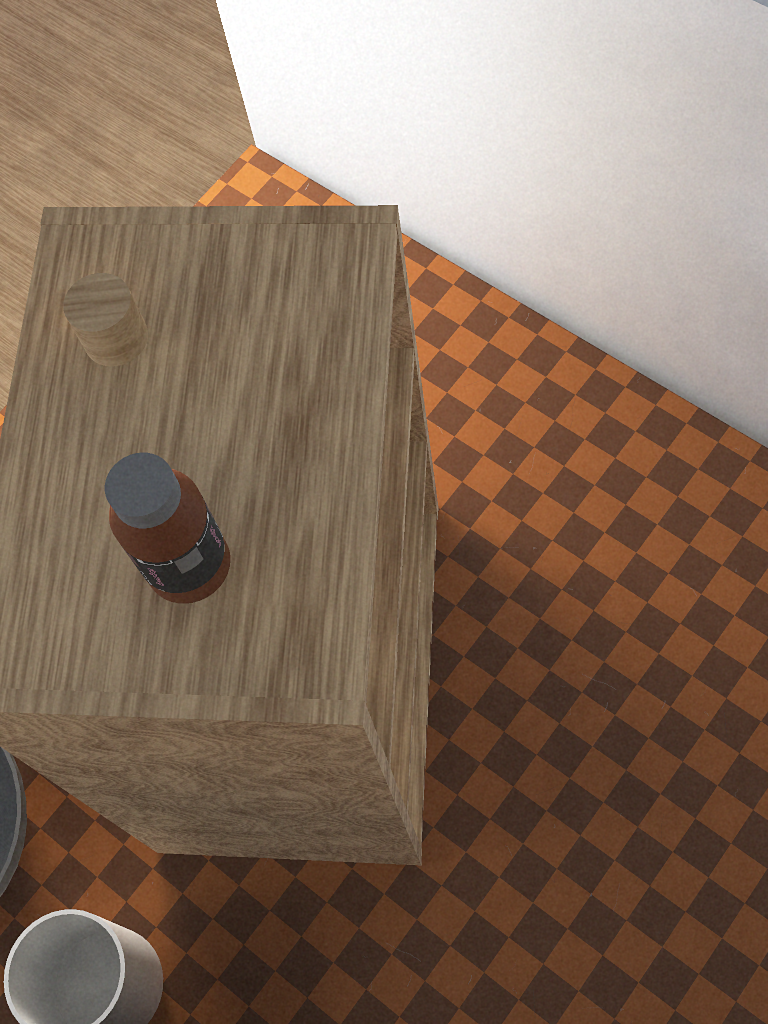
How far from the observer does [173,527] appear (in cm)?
58.1

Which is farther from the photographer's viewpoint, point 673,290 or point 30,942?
point 673,290

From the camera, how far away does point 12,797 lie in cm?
100.5

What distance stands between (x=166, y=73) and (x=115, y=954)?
1615 mm

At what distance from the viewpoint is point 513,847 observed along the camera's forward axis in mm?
984

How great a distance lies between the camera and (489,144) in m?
1.03

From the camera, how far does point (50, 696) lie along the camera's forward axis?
63.3 centimetres

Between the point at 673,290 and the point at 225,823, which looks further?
the point at 673,290

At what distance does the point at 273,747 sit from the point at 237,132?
1.65m

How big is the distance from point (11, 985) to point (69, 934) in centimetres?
7.3

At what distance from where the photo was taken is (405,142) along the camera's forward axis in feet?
3.63

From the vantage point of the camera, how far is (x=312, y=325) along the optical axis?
27.63 inches

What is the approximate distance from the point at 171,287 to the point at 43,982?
1.707 feet

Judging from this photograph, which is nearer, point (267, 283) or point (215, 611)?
point (215, 611)

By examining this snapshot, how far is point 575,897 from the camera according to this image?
0.97 m

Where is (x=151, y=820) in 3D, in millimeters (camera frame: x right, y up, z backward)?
(-152, -202, -878)

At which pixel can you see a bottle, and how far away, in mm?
[166, 528], 580 mm

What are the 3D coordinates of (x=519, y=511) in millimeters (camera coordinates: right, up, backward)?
(110, 0, -1090)
